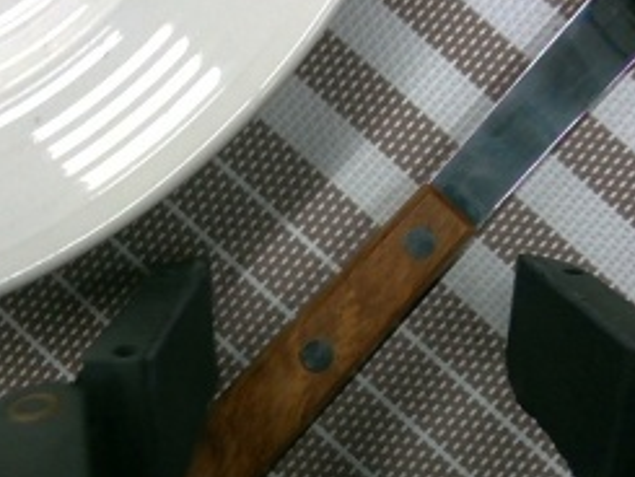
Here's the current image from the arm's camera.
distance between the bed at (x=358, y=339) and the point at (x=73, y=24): no bed in this image
camera range to the steel blade at (x=558, y=89): 10.9 centimetres
the point at (x=265, y=465) z-depth: 9.0 centimetres
distance camera to the knife handle at (x=340, y=327): 9.1 centimetres
